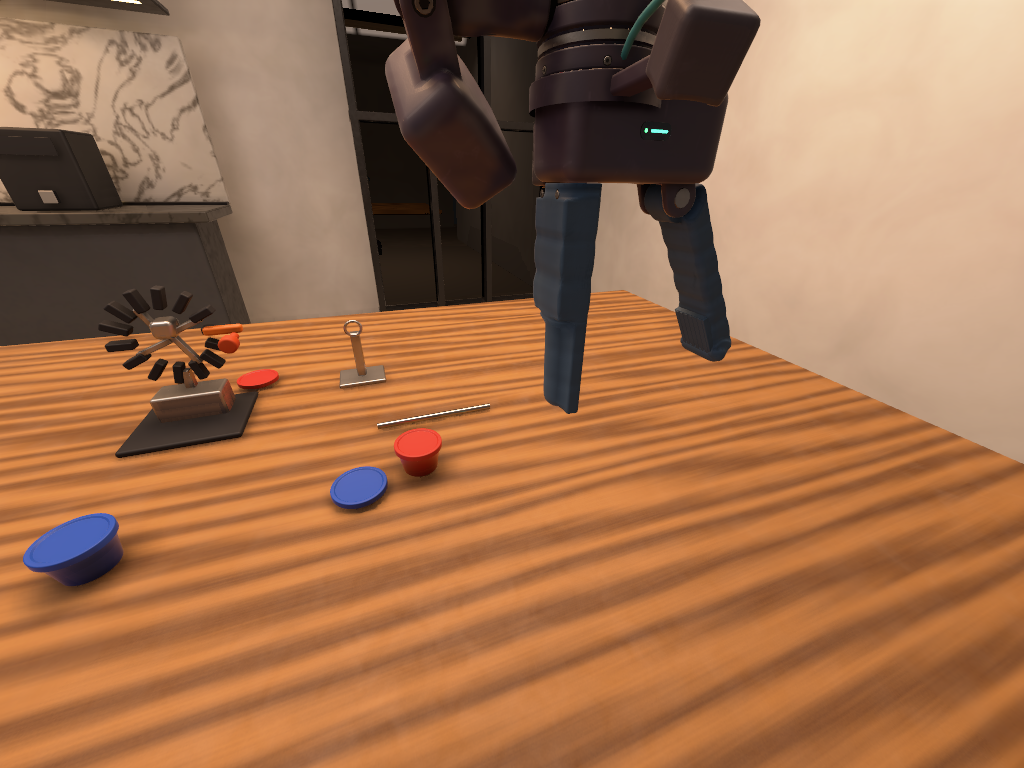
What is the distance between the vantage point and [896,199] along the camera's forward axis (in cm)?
136.6

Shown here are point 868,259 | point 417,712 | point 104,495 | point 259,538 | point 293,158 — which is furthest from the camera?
point 293,158

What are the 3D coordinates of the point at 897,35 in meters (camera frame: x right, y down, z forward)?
(1.325, -1.197, 1.299)

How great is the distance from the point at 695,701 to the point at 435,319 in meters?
1.114

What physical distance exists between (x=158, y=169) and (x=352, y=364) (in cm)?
274.0

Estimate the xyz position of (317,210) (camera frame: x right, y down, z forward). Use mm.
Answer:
(-1577, -1407, 3065)

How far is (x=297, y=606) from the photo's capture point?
0.421 metres

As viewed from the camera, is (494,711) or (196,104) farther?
(196,104)

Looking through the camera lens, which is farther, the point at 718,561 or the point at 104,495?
the point at 104,495

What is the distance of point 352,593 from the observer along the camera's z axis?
43.5cm

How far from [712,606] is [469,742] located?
29.0 cm

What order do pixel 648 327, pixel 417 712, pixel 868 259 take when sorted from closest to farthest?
pixel 417 712 < pixel 648 327 < pixel 868 259

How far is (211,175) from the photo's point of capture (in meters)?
2.536

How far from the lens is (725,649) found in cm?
39.1

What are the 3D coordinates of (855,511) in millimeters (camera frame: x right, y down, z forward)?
(507, 188, 558)

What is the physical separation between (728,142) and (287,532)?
2461 mm

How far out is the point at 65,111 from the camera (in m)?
2.189

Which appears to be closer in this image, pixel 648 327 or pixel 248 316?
pixel 648 327

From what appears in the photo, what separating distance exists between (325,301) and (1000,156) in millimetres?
3874

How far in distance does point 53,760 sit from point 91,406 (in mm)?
704

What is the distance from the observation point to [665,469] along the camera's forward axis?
2.066ft

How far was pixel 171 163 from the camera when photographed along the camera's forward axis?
8.013 ft

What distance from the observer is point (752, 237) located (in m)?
1.889
